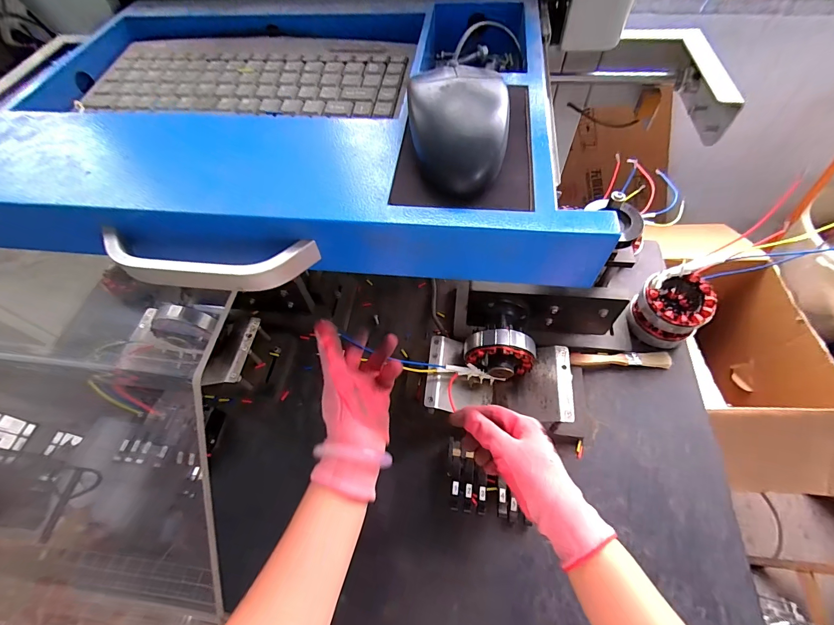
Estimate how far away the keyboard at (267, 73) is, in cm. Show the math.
Edge pixels: (105, 71), (403, 81)
Physical size: about 26.5 cm
Size in pixels = sqrt((403 - 105)^2 + (81 - 71)^2) = 298 px
Focal length: about 370 px
Distance from the camera = focal length * physical size / size in pixels = 370 * 26.5 / 298 = 32.9 cm
